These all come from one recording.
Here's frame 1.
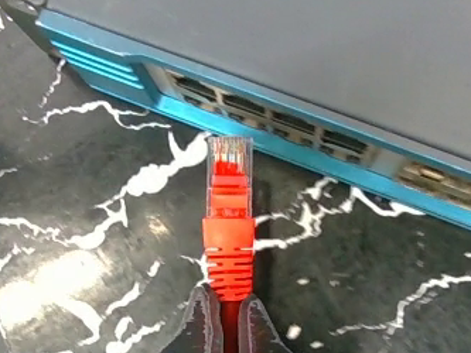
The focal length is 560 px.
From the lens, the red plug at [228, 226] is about 13.5 centimeters away.
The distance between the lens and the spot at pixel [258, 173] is 17.3 centimeters.
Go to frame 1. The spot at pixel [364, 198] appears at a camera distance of 16.8 centimeters.
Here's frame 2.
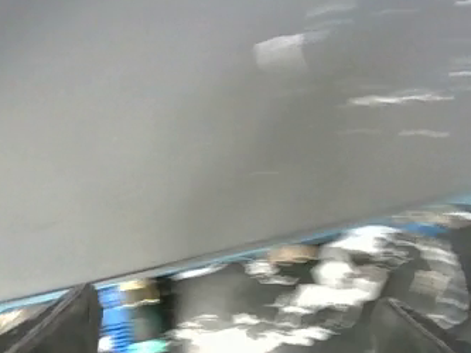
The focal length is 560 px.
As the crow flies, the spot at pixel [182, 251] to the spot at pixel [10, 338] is 11.5 centimeters.
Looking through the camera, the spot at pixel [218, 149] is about 22.1 centimeters away.
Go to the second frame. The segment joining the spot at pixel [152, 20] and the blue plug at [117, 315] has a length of 12.6 centimeters.
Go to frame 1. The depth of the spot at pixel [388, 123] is 12.9 centimeters.
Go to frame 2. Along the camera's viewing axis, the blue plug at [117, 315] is 24.2 centimeters out.
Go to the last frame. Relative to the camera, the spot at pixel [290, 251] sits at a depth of 25.0 centimeters.
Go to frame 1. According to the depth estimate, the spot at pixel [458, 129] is 12.7 centimeters from the camera.
